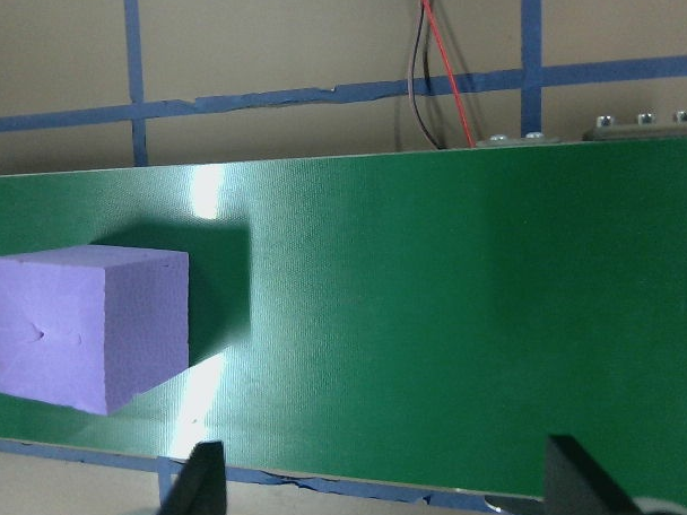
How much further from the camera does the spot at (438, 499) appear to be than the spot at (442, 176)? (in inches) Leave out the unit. 3.5
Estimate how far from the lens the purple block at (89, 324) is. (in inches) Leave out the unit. 8.3
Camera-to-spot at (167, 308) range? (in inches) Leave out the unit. 9.7
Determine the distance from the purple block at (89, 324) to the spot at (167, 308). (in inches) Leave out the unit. 1.6
